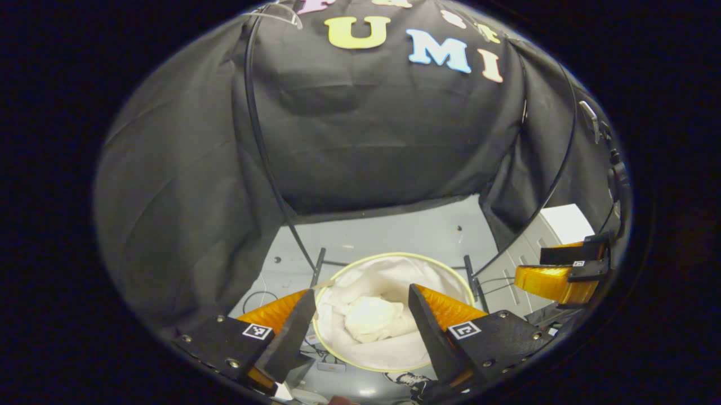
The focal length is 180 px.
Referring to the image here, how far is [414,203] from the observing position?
0.456 metres

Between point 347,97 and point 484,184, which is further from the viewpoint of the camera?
point 484,184

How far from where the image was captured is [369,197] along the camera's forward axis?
0.428 metres

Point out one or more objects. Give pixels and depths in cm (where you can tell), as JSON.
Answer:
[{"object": "clothes rack", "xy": [265, 158]}, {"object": "laundry hamper", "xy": [394, 259]}, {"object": "grey floor", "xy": [394, 233], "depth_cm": 40.9}]

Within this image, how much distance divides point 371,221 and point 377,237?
5.2 cm

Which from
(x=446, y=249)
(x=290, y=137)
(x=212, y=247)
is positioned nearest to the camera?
(x=212, y=247)

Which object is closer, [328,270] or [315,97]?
[315,97]

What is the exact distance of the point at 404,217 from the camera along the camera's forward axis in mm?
438

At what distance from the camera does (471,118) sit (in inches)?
11.93

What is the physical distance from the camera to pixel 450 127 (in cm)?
31.9

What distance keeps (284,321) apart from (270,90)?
0.376 m

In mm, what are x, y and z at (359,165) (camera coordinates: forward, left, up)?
(366, 2, 97)

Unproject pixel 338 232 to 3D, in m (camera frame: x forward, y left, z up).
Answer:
(0.421, 0.051, -0.070)

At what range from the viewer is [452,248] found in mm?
369

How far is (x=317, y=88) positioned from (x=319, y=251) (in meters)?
0.381

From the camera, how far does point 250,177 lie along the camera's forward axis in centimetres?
30.8

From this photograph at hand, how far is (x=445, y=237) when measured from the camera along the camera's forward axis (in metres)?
0.392

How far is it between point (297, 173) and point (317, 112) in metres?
0.153
